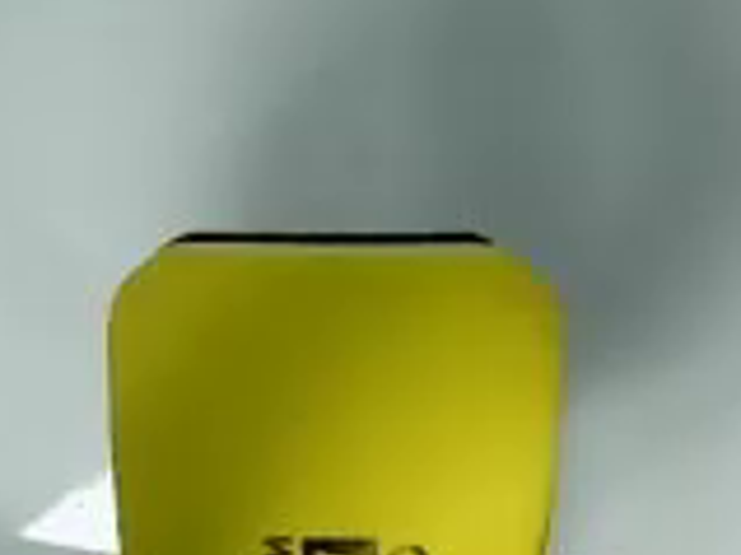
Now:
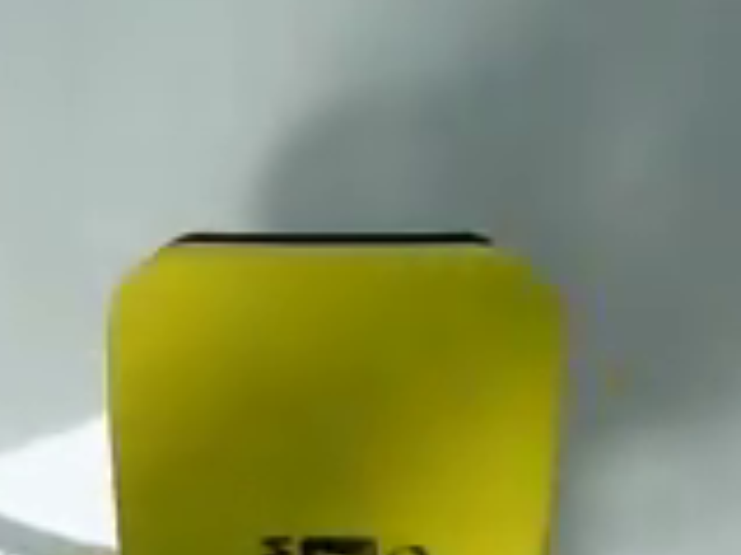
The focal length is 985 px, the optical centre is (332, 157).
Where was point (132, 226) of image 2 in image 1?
hidden
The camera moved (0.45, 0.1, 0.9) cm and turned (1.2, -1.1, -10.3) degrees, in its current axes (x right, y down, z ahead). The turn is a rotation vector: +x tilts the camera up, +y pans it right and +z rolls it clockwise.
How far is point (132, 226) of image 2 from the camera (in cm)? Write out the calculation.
Same point in image 1: hidden, so can't triangulate
Estimated depth ~ 16.2 cm
